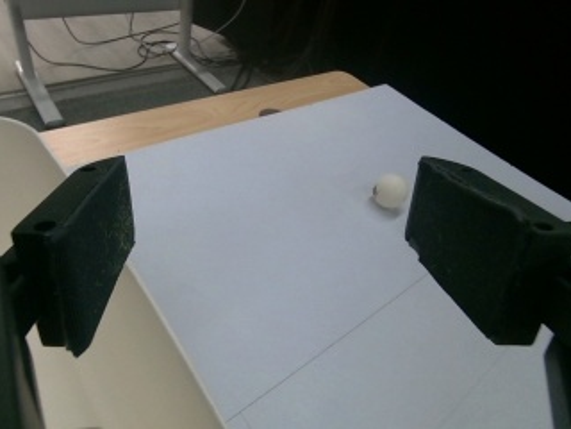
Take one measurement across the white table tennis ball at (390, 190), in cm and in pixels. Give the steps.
Physical size ≈ 3.8 cm
Opposite edges: (390, 174), (390, 208)
Apparent size = 208 - 174 = 34 px
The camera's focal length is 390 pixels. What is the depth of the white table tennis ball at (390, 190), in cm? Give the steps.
Distance = focal length * physical size / apparent size = 390 * 3.8 / 34 = 43.6 cm
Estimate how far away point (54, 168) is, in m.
0.21
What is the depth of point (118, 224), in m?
0.10
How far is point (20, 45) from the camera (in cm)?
158.2
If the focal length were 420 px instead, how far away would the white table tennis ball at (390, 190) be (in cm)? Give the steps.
Distance = focal length * physical size / apparent size = 420 * 3.8 / 34 = 46.9 cm
